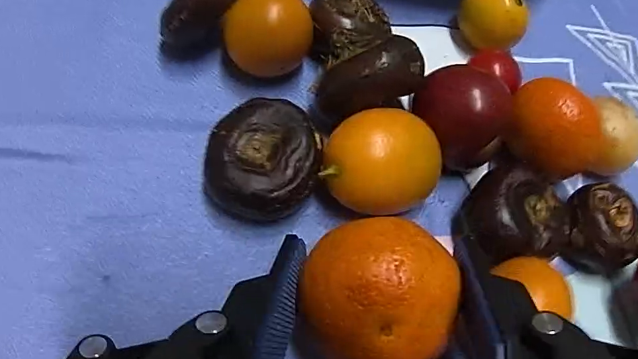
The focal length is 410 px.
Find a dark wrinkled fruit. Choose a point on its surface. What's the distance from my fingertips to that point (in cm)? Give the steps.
Where the fingertips would meet: pixel (376, 251), depth ≈ 13.1 cm
Dark wrinkled fruit: pixel (263, 150), depth ≈ 12.5 cm
Ahead = object depth − fingertip depth = 12.5 − 13.1 = -0.6 cm
Right of the fingertips ≈ -3.6 cm
Down from the fingertips ≈ -3.3 cm
Straight-line distance = √(ahead² + right² + down²) = √((-0.6)² + (-3.6)² + (-3.3)²) = 4.9 cm
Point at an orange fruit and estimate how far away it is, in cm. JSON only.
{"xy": [381, 285], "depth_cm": 9.2}
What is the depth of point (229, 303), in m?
0.085
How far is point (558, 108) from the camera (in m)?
0.147
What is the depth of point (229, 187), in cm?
11.9
